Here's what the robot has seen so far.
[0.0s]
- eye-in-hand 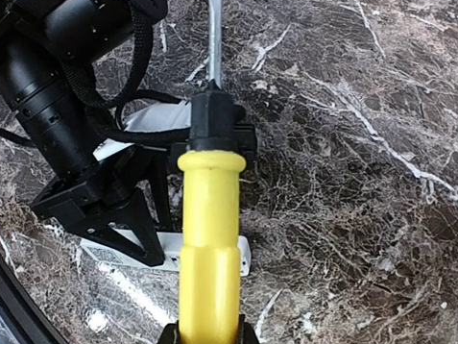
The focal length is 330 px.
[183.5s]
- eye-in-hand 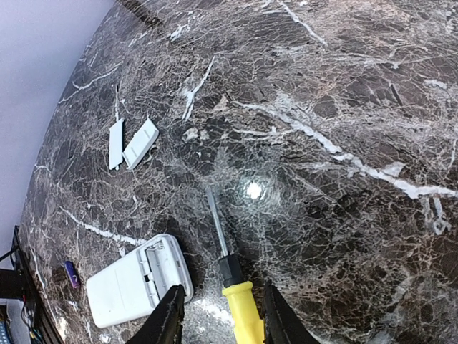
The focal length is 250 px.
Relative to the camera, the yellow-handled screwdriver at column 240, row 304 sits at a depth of 12.7cm.
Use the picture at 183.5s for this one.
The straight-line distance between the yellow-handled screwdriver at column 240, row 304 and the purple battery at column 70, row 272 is 24.1cm.
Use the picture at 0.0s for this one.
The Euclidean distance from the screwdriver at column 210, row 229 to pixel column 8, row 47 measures 16.7cm.
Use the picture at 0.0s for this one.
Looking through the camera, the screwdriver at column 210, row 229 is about 8.2cm away.
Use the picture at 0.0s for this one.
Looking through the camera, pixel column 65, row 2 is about 13.4cm away.
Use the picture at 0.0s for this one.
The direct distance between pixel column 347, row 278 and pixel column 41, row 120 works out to 25.1cm.
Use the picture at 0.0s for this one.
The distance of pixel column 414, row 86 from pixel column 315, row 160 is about 12.8cm.
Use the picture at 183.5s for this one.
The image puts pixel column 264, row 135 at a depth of 16.8cm.
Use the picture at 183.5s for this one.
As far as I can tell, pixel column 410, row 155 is 11.2cm from the camera.
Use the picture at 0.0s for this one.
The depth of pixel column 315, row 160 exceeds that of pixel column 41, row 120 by 10.7cm.
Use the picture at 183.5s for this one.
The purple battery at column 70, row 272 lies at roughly 25.0cm from the camera.
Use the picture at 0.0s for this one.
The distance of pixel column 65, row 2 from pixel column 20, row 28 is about 2.8cm.
